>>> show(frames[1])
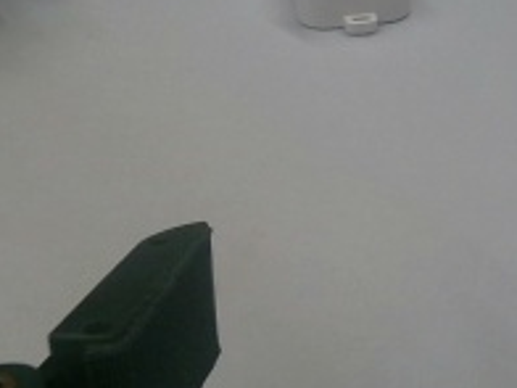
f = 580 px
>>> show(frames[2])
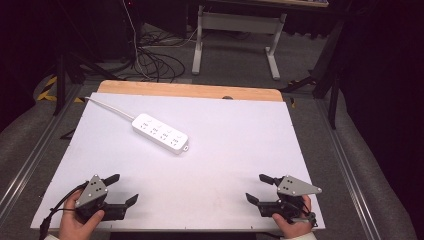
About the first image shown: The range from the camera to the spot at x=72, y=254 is 0.222 m.
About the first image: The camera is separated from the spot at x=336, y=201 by 0.227 m.
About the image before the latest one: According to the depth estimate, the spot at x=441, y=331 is 0.177 m from the camera.
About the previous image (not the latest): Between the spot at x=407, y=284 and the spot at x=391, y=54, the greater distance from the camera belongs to the spot at x=391, y=54.
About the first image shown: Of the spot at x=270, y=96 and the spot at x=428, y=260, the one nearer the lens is the spot at x=428, y=260.
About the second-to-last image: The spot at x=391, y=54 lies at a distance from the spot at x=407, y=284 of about 0.161 m.
